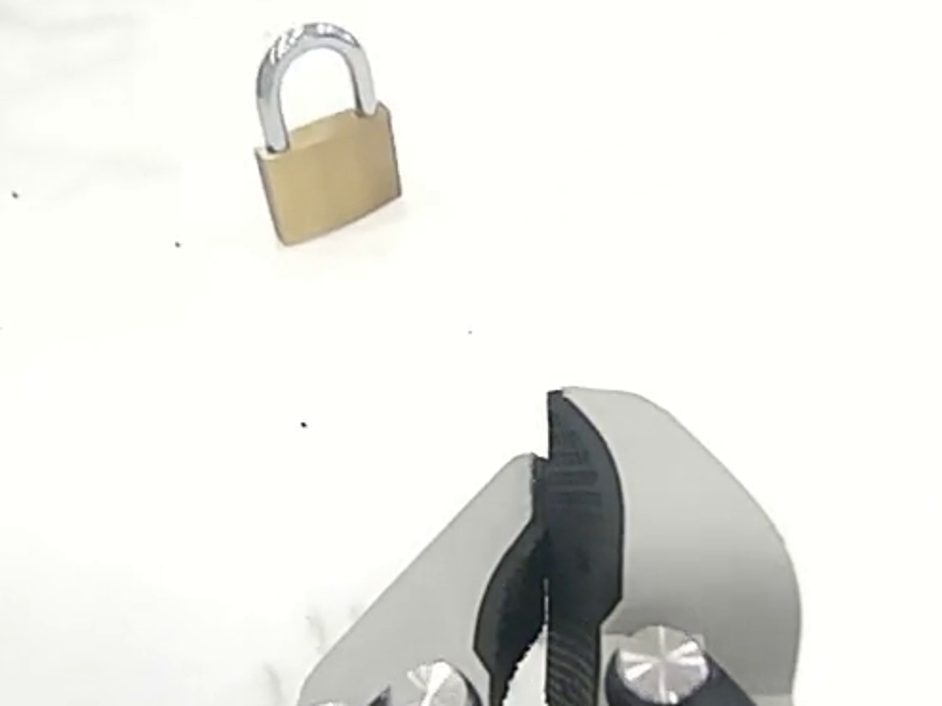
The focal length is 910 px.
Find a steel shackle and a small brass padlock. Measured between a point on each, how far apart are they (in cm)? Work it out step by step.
Steel shackle: pixel (305, 37), depth ≈ 25.5 cm
Small brass padlock: pixel (330, 170), depth ≈ 28.3 cm
Gap in the image plane ≈ 3.0 cm
Depth gap = 28.3 − 25.5 = 2.8 cm
Distance = √(gap in the image plane² + depth gap²) = √(3.0² + 2.8²) = 4.1 cm
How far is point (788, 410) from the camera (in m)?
0.241
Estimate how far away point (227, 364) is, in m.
0.257
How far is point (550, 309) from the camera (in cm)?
26.8
